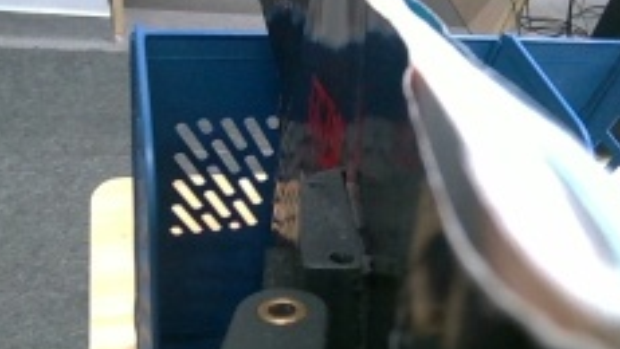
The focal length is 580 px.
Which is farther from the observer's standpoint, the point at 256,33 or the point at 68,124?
the point at 68,124

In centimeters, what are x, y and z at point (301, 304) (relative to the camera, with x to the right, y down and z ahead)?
(-0.1, 1.7, 7.5)

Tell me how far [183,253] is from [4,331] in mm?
860

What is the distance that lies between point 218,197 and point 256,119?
5.6cm

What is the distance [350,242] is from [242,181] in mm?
213

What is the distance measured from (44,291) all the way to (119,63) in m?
0.709

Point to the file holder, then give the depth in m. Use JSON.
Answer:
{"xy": [189, 186], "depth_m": 0.292}

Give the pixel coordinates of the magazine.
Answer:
[484,197]

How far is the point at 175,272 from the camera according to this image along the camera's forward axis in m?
0.345

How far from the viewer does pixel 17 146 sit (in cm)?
129.6

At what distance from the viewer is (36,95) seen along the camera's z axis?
1412 millimetres

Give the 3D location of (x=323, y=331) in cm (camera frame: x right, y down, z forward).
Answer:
(0.2, 1.9, 7.0)

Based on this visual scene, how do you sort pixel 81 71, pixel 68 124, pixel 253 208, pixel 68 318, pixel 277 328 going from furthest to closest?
1. pixel 81 71
2. pixel 68 124
3. pixel 68 318
4. pixel 253 208
5. pixel 277 328

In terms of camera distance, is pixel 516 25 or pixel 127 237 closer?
pixel 127 237

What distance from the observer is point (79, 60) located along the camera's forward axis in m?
1.530

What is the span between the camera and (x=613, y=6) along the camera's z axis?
1.660 m

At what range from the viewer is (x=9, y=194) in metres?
1.205

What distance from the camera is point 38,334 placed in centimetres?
102.4

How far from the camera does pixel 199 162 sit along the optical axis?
11.06 inches
